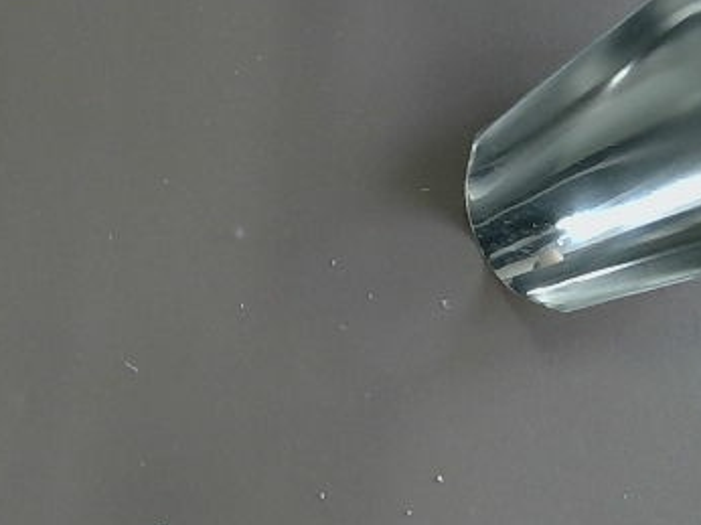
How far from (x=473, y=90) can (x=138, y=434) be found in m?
0.178

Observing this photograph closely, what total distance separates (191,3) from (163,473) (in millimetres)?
179

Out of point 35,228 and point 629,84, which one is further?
point 35,228

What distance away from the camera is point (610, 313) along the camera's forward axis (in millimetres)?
335

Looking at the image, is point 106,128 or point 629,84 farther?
point 106,128

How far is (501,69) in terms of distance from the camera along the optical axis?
0.350 metres

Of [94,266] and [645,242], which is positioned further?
[94,266]

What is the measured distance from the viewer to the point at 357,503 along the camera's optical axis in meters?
0.334

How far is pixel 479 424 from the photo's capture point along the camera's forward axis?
333 mm

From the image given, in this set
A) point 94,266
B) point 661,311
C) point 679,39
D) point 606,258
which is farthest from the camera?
point 94,266

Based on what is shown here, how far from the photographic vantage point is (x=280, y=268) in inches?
13.69

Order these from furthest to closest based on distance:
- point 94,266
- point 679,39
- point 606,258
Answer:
point 94,266 > point 606,258 > point 679,39

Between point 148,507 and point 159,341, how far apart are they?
0.060 m

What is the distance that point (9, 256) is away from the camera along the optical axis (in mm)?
358

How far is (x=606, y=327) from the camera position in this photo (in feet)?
1.096

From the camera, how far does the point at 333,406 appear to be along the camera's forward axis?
339 mm

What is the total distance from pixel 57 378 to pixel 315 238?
10.9cm

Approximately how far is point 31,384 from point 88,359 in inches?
0.91

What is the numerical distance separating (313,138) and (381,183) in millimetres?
31

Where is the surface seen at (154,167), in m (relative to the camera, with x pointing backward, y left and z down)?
(-0.357, 0.074, -0.036)

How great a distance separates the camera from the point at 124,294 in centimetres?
35.2

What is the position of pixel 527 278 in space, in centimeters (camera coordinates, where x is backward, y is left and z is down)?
(-32.7, -6.2, 0.6)

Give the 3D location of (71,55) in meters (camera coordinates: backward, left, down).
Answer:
(-0.367, 0.108, -0.080)
